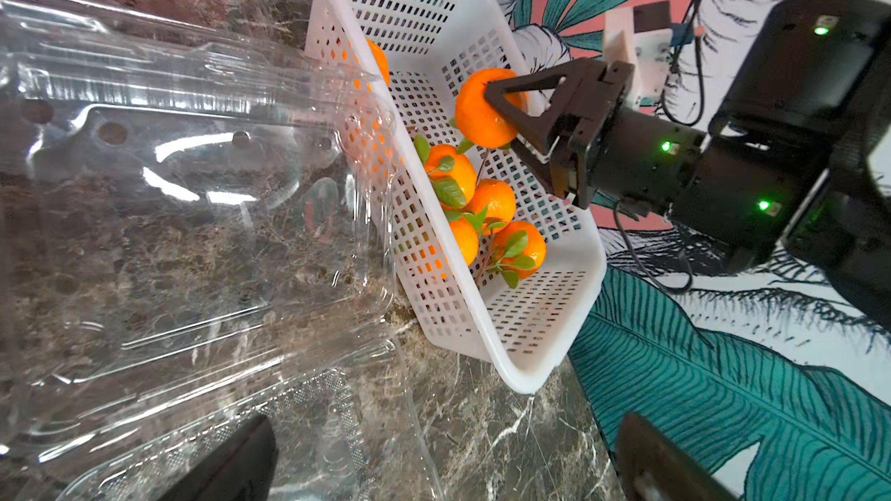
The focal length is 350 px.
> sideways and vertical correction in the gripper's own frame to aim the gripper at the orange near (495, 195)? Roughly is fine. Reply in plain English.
The alignment correction needed for the orange near (495, 195) in gripper coordinates is 54 millimetres to the right and 42 millimetres down.
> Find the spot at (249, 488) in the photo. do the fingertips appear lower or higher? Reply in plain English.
The fingertips are higher in the photo.
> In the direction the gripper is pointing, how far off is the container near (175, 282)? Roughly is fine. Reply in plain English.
The remaining forward travel before the fingers are even with the container near (175, 282) is 111 millimetres.
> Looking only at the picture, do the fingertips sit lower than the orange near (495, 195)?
Yes.
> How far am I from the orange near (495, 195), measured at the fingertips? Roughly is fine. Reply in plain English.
The orange near (495, 195) sits 283 millimetres from the gripper's fingertips.
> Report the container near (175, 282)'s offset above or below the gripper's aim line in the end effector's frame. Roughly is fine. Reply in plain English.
In the gripper's own frame, the vertical correction needed to align with the container near (175, 282) is 31 millimetres down.
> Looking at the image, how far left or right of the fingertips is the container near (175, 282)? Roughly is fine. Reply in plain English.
Measured sideways from the fingers, the position of the container near (175, 282) is 159 millimetres to the left.
